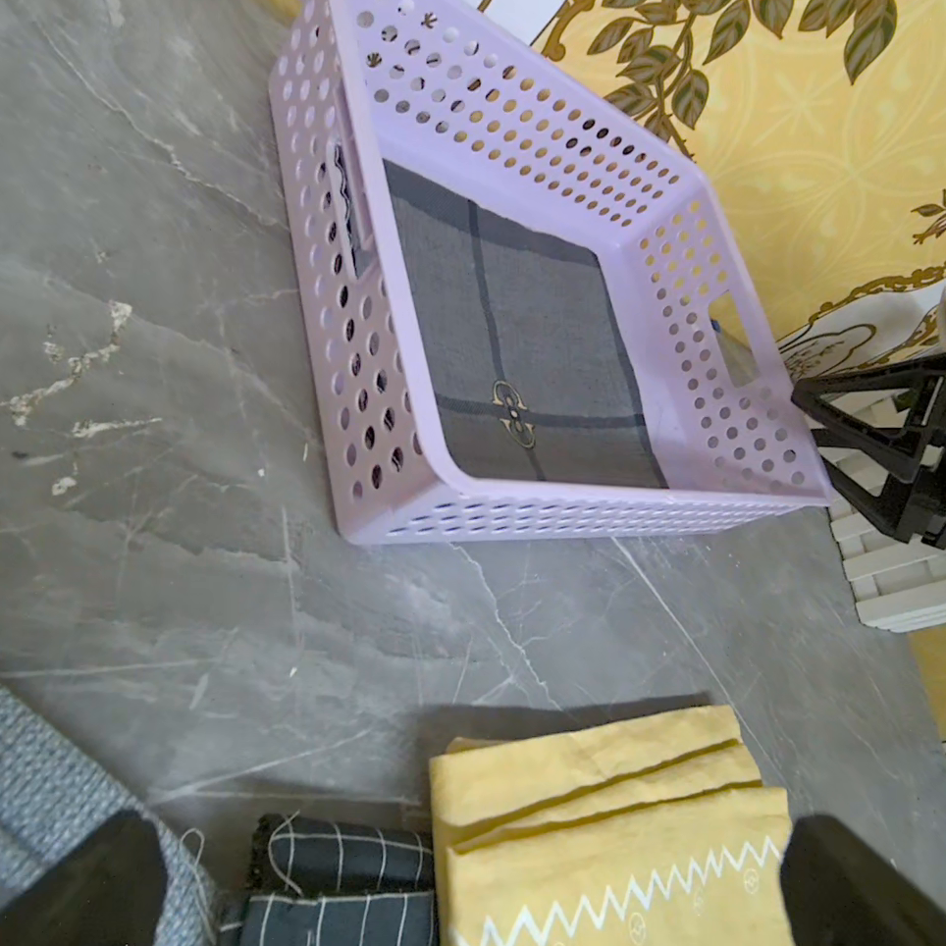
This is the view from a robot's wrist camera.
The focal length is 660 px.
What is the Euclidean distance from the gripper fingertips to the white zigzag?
280 mm
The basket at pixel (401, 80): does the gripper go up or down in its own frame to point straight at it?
up
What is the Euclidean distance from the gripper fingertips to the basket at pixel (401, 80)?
367 mm
